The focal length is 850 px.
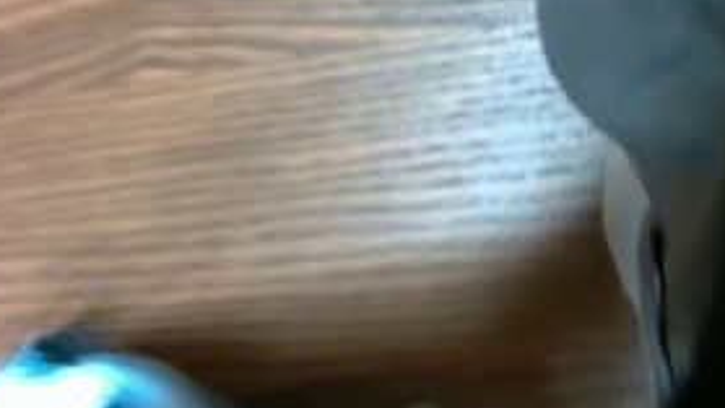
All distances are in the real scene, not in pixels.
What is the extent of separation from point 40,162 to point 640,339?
0.529ft

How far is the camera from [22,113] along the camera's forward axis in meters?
0.235

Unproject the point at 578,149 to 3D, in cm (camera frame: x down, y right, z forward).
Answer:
(-1.2, 4.9, 18.6)

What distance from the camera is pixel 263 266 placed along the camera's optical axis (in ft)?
0.715

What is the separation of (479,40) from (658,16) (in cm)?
9.9

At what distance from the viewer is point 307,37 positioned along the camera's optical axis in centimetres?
20.3

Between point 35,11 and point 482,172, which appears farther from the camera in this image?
point 35,11

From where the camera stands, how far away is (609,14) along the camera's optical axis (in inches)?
3.80

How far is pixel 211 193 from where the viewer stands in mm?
219

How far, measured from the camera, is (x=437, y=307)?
204mm

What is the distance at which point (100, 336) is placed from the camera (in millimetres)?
238

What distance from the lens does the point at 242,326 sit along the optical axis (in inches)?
8.78

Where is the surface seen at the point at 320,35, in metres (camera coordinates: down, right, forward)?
(-0.040, -0.009, 0.202)

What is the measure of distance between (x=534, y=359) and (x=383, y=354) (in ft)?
0.122

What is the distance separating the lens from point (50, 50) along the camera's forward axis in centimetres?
22.8

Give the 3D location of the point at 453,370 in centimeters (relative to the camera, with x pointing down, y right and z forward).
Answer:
(4.0, 2.3, 20.5)

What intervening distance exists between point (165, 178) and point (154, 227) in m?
0.014

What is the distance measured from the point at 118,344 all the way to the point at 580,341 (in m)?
0.123

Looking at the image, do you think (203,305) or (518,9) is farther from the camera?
(203,305)

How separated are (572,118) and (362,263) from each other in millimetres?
62

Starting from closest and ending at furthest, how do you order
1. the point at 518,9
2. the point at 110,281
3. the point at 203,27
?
the point at 518,9 → the point at 203,27 → the point at 110,281

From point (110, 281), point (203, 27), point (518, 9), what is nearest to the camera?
point (518, 9)

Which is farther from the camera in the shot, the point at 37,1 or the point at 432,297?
the point at 37,1
